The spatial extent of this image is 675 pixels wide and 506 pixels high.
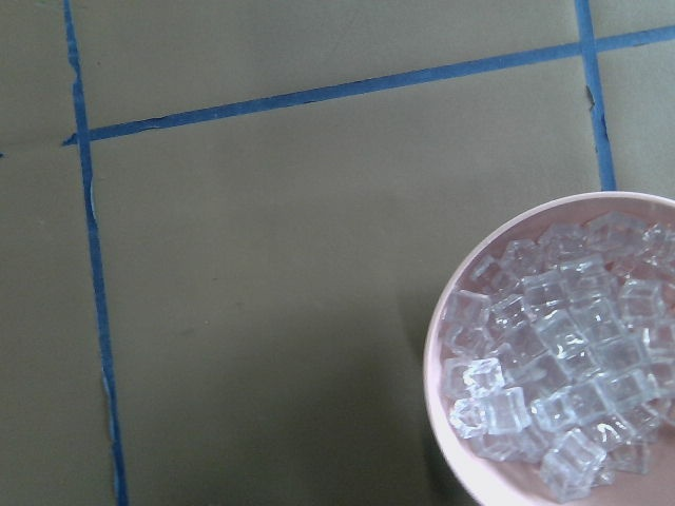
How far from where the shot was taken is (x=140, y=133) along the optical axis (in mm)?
401

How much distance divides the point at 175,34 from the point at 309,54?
4.45 inches

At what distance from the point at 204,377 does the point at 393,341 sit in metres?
0.16

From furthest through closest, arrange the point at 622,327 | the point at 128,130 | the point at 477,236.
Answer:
1. the point at 128,130
2. the point at 477,236
3. the point at 622,327

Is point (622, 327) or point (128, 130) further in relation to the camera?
point (128, 130)

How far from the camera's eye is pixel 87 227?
0.41 m

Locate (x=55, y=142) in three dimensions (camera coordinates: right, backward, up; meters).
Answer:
(-0.238, -0.409, 0.091)

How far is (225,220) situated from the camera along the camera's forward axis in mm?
393

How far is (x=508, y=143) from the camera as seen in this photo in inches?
14.61

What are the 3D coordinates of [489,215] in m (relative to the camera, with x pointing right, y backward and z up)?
(0.115, -0.372, 0.027)

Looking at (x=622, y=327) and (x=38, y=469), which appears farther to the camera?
(x=38, y=469)

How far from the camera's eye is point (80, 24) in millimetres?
408

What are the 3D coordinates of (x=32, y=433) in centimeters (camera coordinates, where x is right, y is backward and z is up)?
(-25.8, -40.8, -15.3)

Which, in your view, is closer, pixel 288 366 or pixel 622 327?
pixel 622 327

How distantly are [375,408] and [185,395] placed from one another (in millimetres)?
154

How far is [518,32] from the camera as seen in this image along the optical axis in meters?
0.37

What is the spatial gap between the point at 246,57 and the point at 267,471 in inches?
13.06

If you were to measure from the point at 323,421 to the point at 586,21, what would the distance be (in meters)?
0.37

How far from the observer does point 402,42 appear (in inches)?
14.96

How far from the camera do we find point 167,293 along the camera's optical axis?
39.7 centimetres

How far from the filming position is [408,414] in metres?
0.38

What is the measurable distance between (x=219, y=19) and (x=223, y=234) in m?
0.17

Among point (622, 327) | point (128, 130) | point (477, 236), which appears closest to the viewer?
point (622, 327)
